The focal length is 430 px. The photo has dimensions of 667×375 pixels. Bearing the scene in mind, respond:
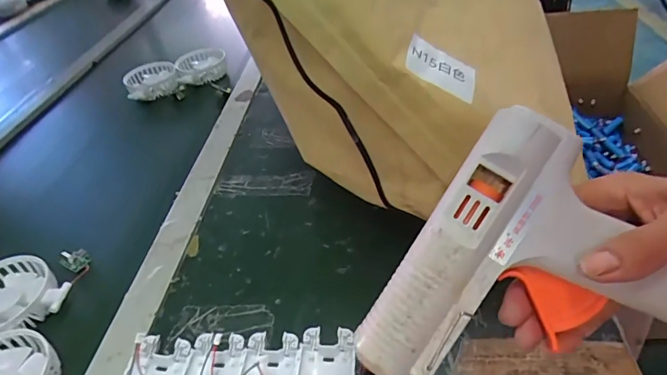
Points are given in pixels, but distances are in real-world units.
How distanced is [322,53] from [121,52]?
67.32 inches

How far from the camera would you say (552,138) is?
0.23 metres

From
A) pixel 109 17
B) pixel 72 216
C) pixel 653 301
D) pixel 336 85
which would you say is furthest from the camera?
pixel 109 17

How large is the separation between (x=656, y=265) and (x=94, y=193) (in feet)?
2.68

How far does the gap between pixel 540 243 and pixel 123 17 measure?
1.47 meters

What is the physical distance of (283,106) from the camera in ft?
1.31

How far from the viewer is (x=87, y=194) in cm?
77.4

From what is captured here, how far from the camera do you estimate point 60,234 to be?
0.75m

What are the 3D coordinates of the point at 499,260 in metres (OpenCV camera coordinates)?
(0.091, 0.040, 0.236)

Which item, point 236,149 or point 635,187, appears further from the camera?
point 236,149

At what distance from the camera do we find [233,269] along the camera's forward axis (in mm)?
429

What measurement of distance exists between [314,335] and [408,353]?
0.13 meters

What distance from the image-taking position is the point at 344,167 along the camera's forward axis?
40.7 cm

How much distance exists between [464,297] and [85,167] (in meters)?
0.80

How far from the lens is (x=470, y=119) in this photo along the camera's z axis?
0.32 m

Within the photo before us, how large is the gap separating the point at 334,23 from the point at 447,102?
0.10m

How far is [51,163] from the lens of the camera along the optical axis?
0.85 m

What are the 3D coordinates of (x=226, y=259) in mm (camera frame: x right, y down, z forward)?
(-110, 75, 441)

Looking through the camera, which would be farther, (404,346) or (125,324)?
(125,324)

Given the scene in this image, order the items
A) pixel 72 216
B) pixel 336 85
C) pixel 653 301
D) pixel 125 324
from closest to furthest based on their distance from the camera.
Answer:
pixel 653 301 < pixel 336 85 < pixel 125 324 < pixel 72 216

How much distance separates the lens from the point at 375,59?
0.31 m

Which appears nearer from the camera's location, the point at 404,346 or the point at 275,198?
the point at 404,346

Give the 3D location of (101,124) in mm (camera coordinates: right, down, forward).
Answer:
(-465, -127, 857)
